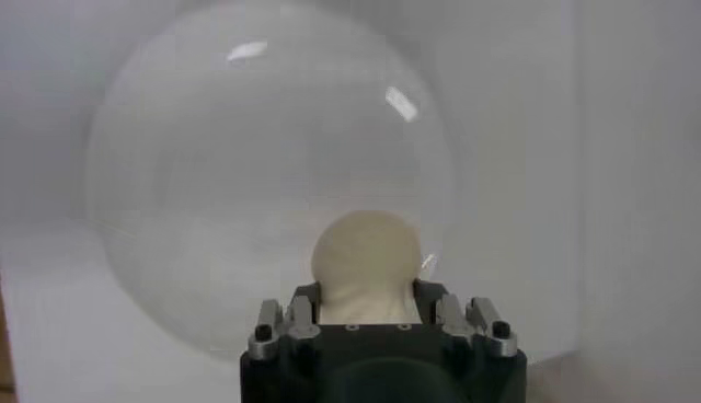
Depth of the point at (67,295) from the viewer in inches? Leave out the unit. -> 11.2
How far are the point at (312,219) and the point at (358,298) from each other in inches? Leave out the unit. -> 5.3
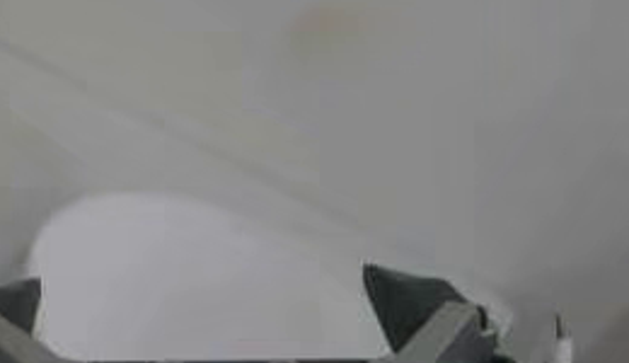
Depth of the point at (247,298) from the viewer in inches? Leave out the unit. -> 17.7
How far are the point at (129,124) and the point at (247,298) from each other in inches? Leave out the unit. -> 9.9
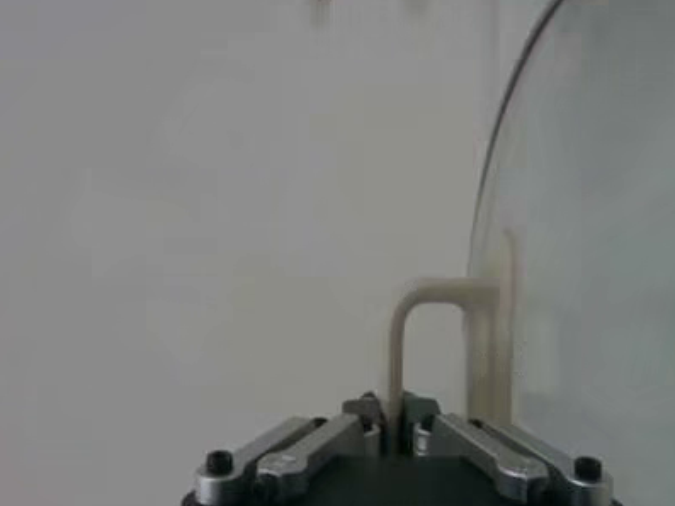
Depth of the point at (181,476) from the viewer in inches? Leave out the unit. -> 23.2
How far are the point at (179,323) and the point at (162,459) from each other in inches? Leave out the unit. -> 5.7
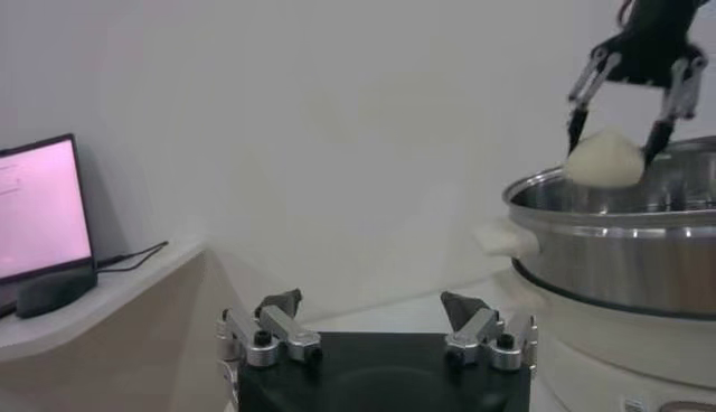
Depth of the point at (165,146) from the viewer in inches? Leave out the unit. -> 25.9
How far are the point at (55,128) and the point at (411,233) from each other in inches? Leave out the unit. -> 26.5
